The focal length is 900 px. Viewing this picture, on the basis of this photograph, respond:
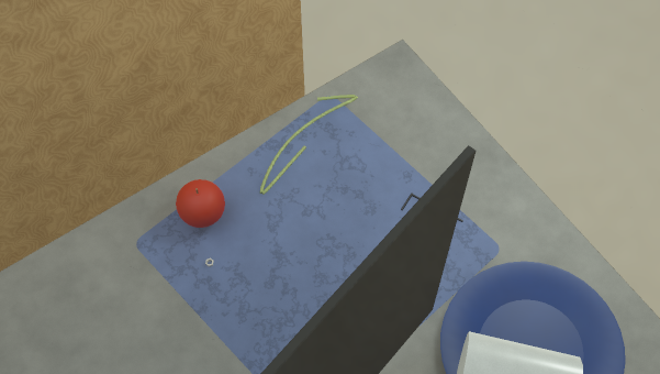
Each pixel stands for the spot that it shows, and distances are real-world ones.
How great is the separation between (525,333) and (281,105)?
0.91 metres

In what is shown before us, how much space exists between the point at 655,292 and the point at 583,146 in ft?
1.36

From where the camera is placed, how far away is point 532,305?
1.14 meters

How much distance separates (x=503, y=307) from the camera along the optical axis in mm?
1134

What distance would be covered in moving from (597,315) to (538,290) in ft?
0.26

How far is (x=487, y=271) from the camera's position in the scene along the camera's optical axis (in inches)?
45.13

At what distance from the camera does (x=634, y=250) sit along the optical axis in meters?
2.14

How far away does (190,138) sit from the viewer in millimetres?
1762

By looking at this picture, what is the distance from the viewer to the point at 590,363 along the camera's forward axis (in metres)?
1.09

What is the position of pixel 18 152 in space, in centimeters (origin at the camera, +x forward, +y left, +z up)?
(148.8, 50.6, 5.6)

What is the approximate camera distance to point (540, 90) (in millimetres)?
2368

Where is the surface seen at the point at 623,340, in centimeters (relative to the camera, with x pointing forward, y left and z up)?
(110.0, -36.3, -19.0)

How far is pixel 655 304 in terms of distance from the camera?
207.5 centimetres

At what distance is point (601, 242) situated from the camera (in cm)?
215.3

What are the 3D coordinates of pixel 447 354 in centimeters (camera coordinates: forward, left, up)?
(109.3, -14.4, -20.5)

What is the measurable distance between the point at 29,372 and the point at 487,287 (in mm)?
573
